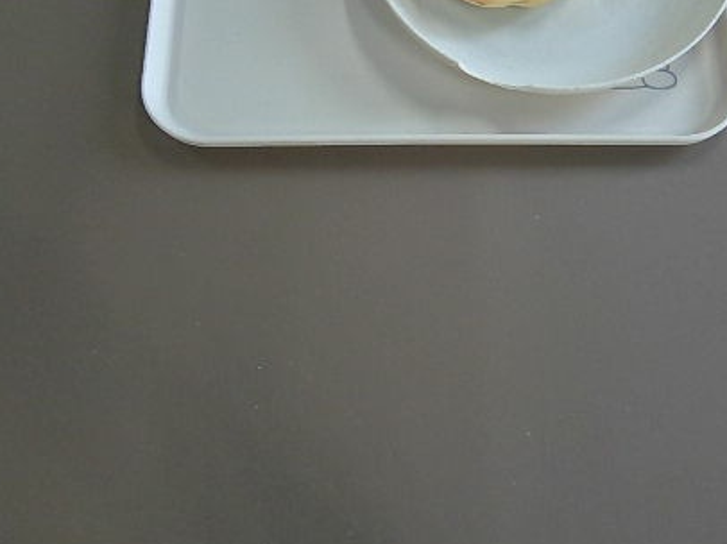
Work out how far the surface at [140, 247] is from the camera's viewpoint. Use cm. approx. 41.3 centimetres
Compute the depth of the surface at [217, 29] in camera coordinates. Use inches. approx. 17.5 inches
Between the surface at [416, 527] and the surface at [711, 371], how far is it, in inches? approx. 6.1 inches
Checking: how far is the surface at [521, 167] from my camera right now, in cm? approx. 41.8 centimetres
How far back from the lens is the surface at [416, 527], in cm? approx. 37.0 centimetres
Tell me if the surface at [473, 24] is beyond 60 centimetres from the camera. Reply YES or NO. NO
